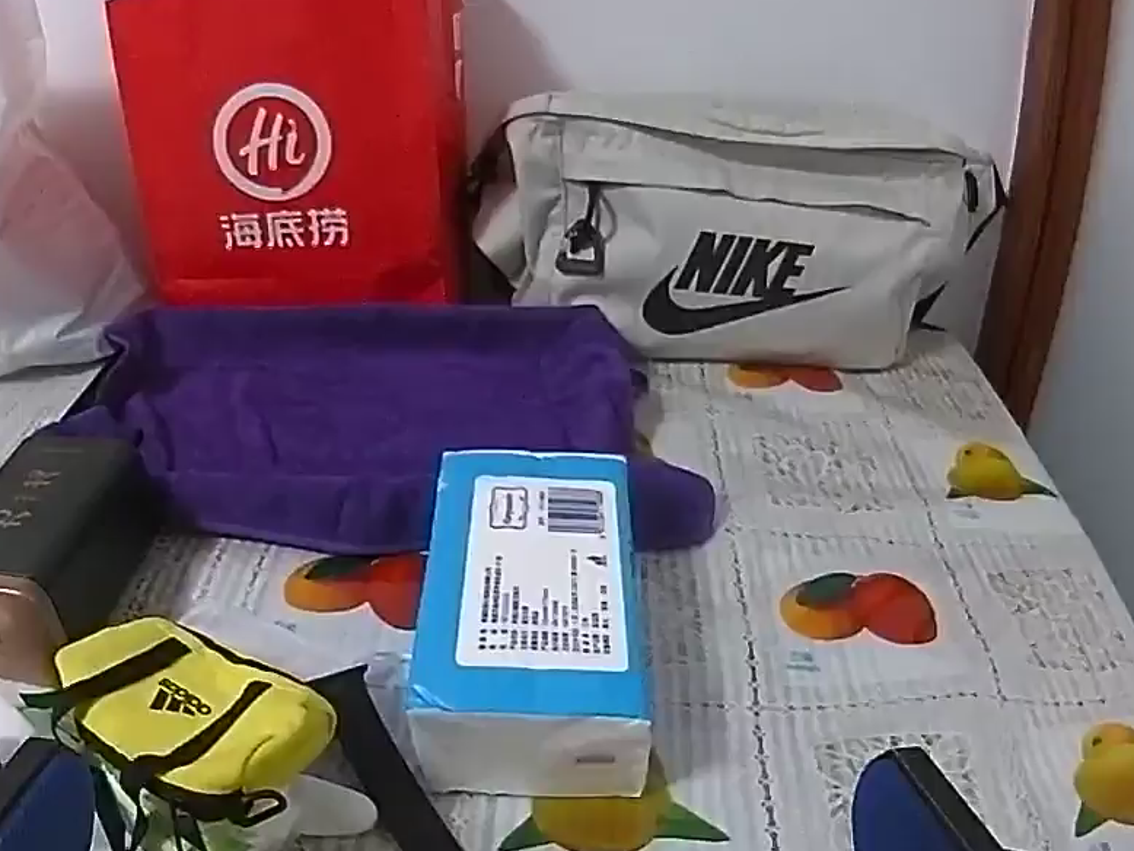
1. Estimate the blue tissue pack's real width, not how big it looks in the image. Round it.
3in.
2. Measure how far the purple towel at <280, 424> and the blue tissue pack at <531, 641> are from each other. Round it.
11in.
3. Nearer to camera: the purple towel, or the blue tissue pack?
The blue tissue pack.
